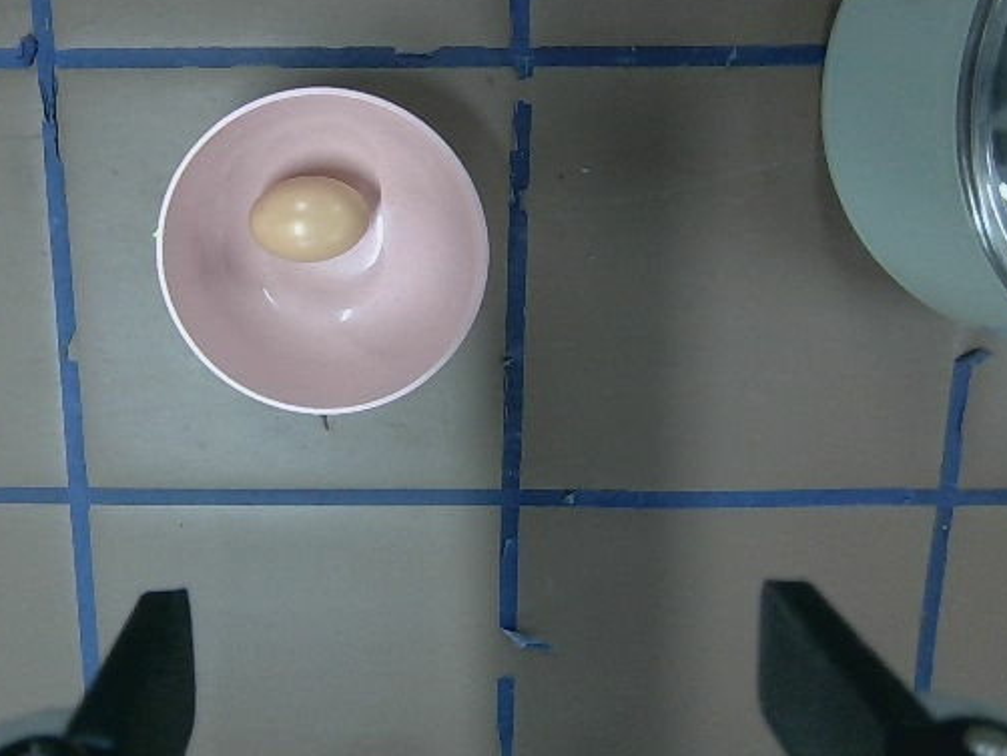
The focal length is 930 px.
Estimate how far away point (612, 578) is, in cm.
52.5
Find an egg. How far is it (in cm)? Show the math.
Location: (307, 219)
Edge pixels: (251, 218), (370, 218)
Apparent size = 370 - 251 = 119 px
Physical size ≈ 5.7 cm
Distance from the camera = focal length · physical size / apparent size = 930 · 5.7 / 119 = 44.5 cm
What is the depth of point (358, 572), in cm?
52.6
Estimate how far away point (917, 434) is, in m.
0.504
